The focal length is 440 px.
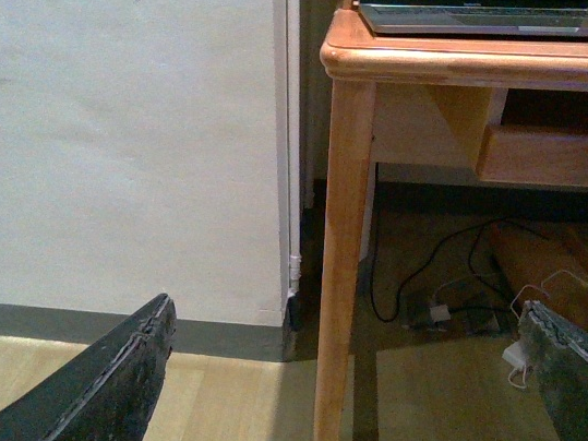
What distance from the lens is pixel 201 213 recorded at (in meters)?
0.800

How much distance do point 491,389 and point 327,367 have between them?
1.824 feet

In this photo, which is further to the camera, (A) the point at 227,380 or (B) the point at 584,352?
(A) the point at 227,380

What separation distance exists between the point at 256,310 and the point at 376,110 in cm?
59.7

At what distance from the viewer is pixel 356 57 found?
341 mm

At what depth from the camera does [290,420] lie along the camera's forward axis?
87.2cm

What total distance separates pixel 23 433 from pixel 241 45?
2.117 feet

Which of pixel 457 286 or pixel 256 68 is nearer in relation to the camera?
pixel 256 68

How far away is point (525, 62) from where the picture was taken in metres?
0.323

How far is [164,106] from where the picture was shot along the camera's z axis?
69.7 centimetres

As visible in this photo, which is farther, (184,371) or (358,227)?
(184,371)

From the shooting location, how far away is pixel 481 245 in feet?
4.549

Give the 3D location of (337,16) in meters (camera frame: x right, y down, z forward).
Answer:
(0.052, -0.240, 0.511)

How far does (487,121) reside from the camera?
1.191 ft

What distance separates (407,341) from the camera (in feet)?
3.436

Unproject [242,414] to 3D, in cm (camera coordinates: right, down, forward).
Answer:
(-10.4, 39.4, 88.5)

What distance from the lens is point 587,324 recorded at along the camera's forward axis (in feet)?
3.176

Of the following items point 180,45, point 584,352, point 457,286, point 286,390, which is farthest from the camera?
point 457,286

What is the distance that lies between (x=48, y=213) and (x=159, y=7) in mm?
448

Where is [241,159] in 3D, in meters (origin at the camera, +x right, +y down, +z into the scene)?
(-0.088, -0.102, 0.739)

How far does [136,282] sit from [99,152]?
28.6 centimetres

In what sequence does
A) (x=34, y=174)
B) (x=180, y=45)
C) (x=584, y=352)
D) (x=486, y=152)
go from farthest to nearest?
(x=34, y=174)
(x=180, y=45)
(x=486, y=152)
(x=584, y=352)

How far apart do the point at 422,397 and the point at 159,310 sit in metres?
0.943
